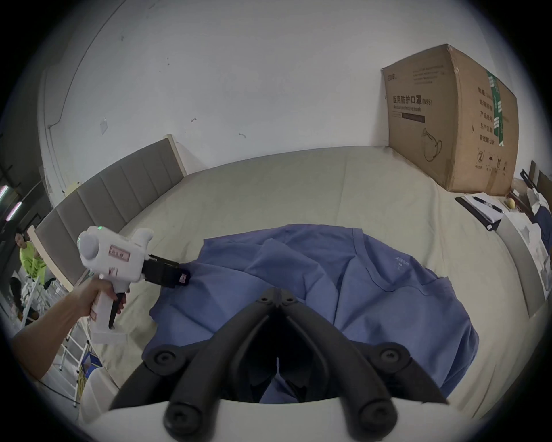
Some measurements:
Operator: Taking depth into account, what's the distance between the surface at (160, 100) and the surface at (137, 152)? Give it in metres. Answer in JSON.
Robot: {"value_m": 0.519}
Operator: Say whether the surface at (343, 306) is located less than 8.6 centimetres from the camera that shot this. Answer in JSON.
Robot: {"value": false}
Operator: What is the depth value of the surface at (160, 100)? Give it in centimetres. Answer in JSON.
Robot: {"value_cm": 84.0}
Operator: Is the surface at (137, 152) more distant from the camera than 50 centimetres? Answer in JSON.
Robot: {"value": true}
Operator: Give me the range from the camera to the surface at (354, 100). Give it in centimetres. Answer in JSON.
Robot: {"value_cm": 69.9}
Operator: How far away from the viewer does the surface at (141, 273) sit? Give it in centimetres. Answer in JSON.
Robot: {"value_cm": 20.4}
